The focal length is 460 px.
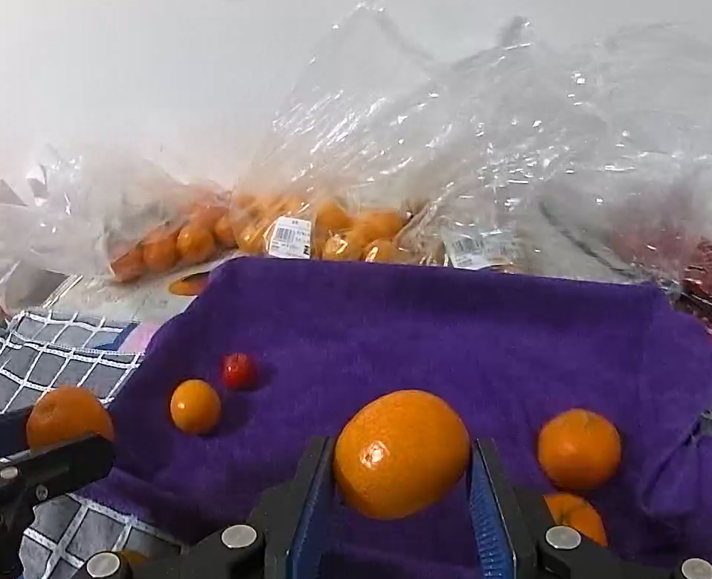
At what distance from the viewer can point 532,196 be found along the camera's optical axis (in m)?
0.29

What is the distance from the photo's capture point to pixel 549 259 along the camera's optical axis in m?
0.31

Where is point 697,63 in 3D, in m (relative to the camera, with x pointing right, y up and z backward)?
(0.293, 0.214, -0.287)

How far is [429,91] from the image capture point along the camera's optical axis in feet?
1.15

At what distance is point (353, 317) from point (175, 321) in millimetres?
127

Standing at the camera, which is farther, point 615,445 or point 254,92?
point 254,92

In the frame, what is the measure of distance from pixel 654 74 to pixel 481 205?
0.22 metres

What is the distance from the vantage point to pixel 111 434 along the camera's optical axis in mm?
165

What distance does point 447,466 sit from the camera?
0.10m

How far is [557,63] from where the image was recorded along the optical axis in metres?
0.33

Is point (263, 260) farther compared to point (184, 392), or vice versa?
point (263, 260)

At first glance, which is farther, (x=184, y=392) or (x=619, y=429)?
(x=184, y=392)

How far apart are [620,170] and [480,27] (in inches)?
7.67

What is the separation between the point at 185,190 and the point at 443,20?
0.29 m

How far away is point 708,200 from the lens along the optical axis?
0.31m

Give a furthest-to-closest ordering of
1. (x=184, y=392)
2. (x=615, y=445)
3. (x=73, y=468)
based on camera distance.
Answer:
(x=184, y=392) > (x=615, y=445) > (x=73, y=468)

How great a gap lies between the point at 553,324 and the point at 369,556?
0.20m

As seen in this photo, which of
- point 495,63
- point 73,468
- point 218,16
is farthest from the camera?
point 218,16

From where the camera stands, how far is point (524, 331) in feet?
0.94

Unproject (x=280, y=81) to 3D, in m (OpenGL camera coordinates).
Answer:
(-0.080, 0.210, -0.426)

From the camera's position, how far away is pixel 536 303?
28.6 cm

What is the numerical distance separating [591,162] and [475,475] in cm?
23.3

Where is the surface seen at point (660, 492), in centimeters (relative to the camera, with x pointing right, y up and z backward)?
(14.1, -9.2, -16.3)
